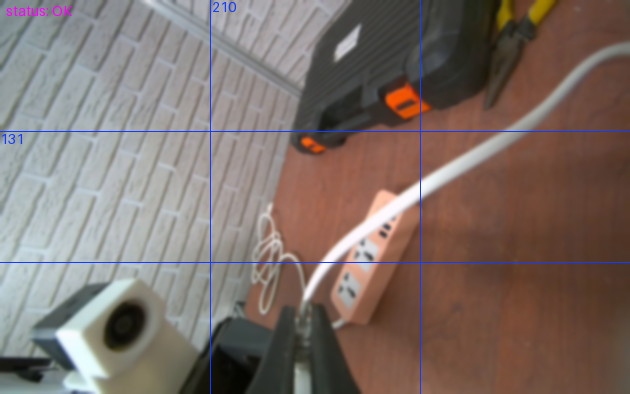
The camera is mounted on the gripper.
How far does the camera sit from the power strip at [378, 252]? Approximately 26 cm.
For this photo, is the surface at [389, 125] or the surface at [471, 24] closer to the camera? The surface at [471, 24], I think.
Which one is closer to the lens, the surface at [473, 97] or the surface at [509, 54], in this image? The surface at [509, 54] is closest.
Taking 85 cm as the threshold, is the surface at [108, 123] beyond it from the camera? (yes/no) no
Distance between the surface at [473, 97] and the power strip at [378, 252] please Estimated: 19 cm.
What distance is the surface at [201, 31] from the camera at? Approximately 67 cm.
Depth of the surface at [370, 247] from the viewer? About 27 cm.
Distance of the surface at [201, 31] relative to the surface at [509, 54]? They're about 77 cm apart.
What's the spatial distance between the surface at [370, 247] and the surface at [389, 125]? Around 17 cm, point to point.
